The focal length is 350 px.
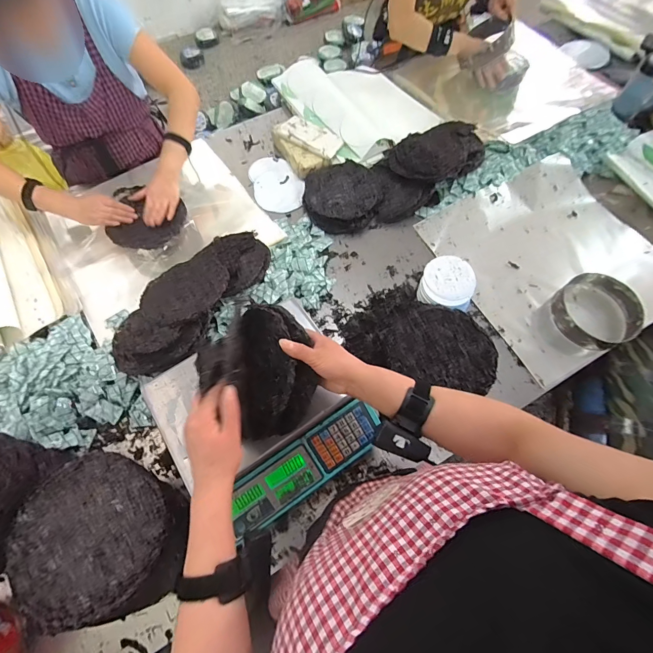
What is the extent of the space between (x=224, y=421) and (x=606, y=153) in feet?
4.37

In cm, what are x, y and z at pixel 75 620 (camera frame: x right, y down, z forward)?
(-32.2, 37.7, 45.2)

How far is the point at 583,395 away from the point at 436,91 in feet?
3.85

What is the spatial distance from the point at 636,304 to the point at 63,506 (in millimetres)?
1176

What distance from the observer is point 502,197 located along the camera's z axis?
3.221ft

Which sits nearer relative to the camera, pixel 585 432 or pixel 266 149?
pixel 585 432

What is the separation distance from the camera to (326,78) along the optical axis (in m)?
1.13

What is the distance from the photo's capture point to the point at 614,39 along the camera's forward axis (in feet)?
4.38

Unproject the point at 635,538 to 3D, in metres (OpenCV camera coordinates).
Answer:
(0.173, 0.118, 0.197)

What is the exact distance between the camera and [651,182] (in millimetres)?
997

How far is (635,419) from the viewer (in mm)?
872

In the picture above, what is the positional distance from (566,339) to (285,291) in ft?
2.19

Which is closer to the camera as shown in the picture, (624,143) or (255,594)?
(255,594)

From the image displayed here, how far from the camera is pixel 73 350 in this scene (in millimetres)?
808

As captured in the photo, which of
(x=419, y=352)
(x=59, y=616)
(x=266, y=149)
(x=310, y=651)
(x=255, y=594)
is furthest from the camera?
(x=266, y=149)

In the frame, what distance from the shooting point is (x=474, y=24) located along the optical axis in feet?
4.25

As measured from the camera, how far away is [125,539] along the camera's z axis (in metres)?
0.51

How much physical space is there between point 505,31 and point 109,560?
157.9 centimetres

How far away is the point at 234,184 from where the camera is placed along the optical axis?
1.06m

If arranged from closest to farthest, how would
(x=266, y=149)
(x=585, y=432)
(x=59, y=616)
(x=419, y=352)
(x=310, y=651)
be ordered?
(x=310, y=651) < (x=59, y=616) < (x=419, y=352) < (x=585, y=432) < (x=266, y=149)

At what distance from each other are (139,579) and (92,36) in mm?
1105

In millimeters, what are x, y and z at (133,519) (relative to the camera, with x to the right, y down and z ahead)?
(-284, 285, 519)

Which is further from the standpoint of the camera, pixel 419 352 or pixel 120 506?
pixel 419 352
